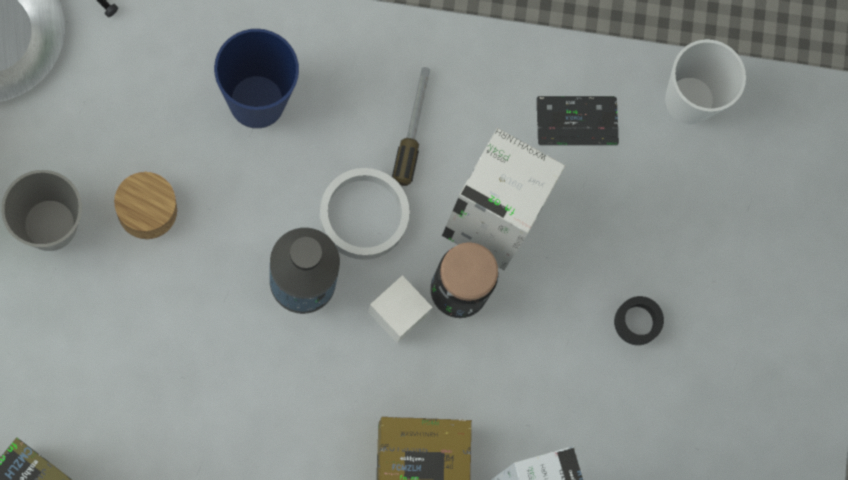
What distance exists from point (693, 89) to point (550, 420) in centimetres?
38.7

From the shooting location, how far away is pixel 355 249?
1.932 meters

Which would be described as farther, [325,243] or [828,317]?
[828,317]

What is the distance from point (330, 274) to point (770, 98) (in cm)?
53.0

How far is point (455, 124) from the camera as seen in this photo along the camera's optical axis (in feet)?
6.539

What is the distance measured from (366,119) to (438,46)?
11.1 centimetres

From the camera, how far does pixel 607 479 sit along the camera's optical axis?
6.326 feet

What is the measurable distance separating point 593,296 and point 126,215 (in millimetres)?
484

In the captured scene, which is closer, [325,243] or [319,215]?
[325,243]

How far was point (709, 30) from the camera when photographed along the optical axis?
2778 millimetres

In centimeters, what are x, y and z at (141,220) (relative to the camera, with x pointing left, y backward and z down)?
(28.3, -190.3, -2.0)

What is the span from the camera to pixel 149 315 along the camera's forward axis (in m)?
1.925

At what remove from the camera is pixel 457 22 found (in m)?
2.017

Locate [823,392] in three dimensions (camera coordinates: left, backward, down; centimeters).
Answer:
(-41.3, -196.5, 15.8)

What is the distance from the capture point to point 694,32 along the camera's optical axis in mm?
2775

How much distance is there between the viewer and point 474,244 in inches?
73.09
